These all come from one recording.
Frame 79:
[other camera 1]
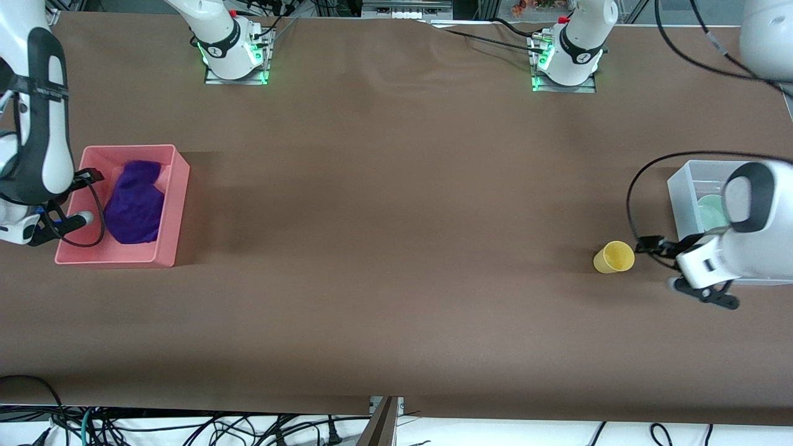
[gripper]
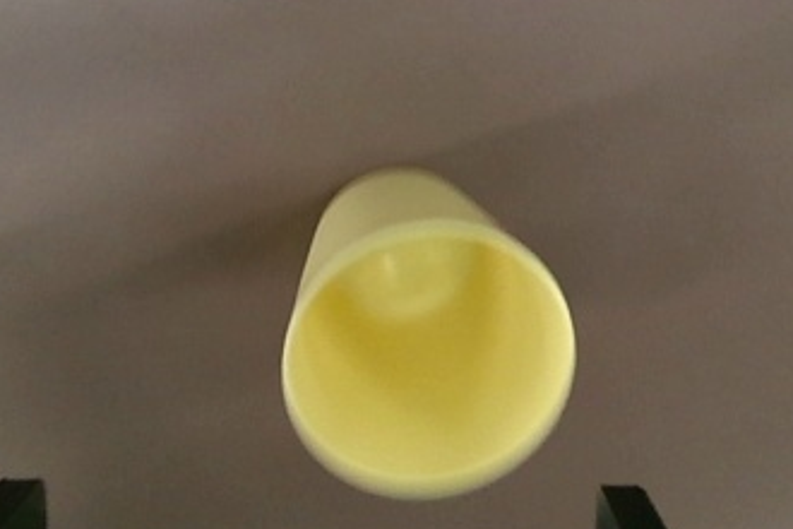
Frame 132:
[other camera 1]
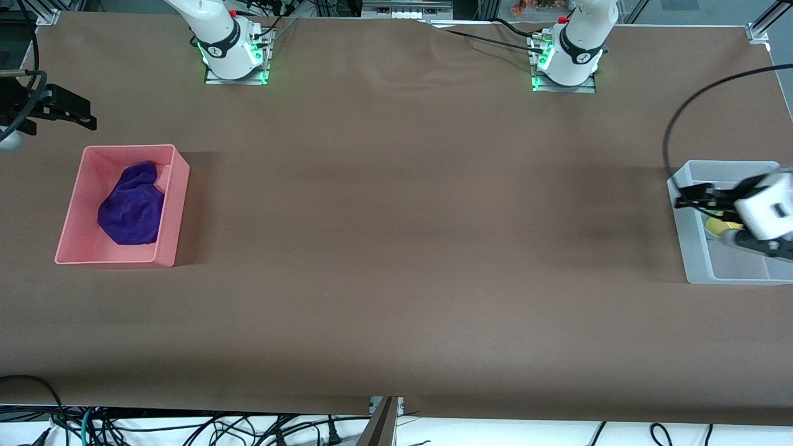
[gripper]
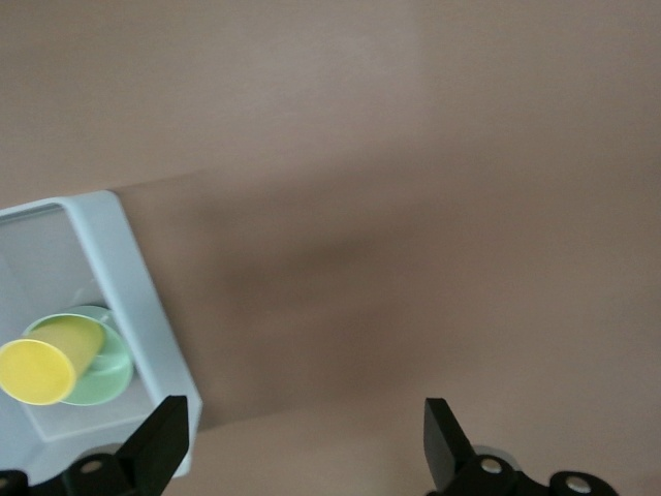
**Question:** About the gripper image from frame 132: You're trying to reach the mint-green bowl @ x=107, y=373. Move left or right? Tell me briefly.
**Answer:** Left, no doubt.

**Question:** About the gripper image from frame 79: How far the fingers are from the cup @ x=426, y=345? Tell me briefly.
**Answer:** Something like 159 mm.

